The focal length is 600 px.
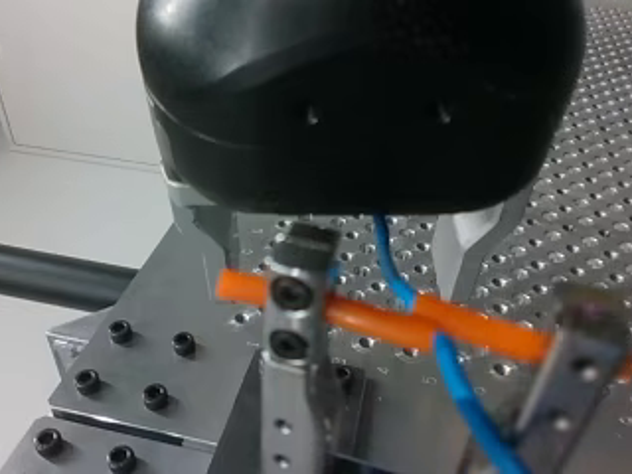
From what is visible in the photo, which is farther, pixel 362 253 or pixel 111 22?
pixel 111 22

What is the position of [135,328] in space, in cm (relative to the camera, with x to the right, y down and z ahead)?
(-8.4, 4.3, 27.5)

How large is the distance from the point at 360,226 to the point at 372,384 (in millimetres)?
115

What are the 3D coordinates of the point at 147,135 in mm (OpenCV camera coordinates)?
(-444, -267, 1573)

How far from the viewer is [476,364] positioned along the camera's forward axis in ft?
0.888

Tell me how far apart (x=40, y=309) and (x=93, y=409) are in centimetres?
112.5

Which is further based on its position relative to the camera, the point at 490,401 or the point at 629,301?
the point at 629,301

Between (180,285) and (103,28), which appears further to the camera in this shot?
(103,28)

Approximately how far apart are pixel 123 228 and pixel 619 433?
4.451 ft

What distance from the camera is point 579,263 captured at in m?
0.332

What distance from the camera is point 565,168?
1.353ft

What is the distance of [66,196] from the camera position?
1.547m

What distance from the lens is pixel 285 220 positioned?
34.8 centimetres

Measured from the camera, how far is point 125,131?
62.33 inches

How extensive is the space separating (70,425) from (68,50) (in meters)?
1.442

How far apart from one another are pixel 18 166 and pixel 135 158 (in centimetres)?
33.2

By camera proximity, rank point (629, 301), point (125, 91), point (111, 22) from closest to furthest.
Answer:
point (629, 301) < point (111, 22) < point (125, 91)

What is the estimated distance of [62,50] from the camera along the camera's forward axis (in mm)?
1475

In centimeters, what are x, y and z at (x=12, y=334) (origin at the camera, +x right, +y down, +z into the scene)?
(-61.3, 19.8, 119.0)

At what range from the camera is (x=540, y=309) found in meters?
0.302

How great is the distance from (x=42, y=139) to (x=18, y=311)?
0.616 m

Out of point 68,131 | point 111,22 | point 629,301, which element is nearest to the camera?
point 629,301

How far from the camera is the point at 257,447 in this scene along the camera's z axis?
225mm
